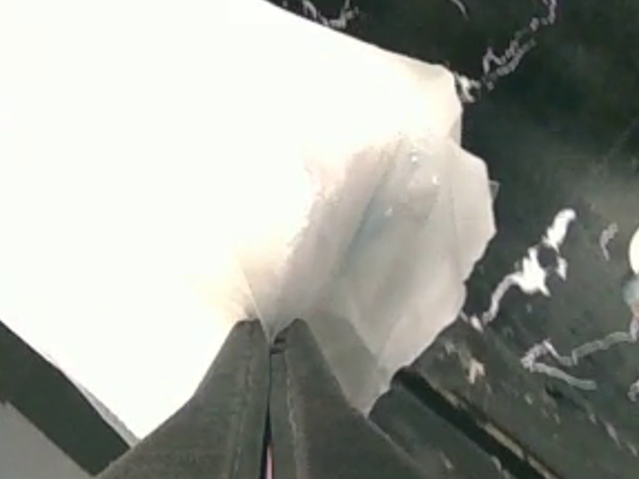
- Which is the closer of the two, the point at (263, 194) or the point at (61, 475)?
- the point at (263, 194)
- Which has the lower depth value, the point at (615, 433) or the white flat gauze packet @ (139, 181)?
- the white flat gauze packet @ (139, 181)
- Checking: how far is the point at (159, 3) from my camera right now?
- around 13.5 centimetres
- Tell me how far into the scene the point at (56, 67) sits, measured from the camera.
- around 14.6 centimetres
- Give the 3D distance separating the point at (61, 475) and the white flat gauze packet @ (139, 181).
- around 26.2 centimetres
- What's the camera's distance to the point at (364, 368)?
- around 14.8 centimetres
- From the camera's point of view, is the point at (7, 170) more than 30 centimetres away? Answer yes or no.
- no
